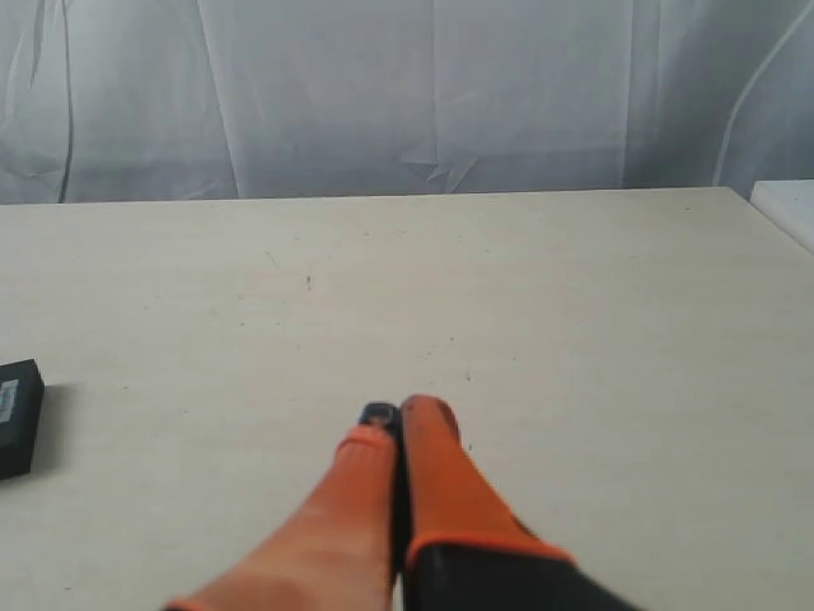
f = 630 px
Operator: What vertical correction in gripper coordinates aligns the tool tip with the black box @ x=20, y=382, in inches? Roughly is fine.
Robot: The TCP, moving up or down in the end effector's frame to center on the black box @ x=20, y=382, needs to go 5 inches down.
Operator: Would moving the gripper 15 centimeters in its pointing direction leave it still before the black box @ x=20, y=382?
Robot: Yes
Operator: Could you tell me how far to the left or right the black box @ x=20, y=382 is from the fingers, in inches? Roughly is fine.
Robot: 9 inches to the left to line up with the black box @ x=20, y=382.
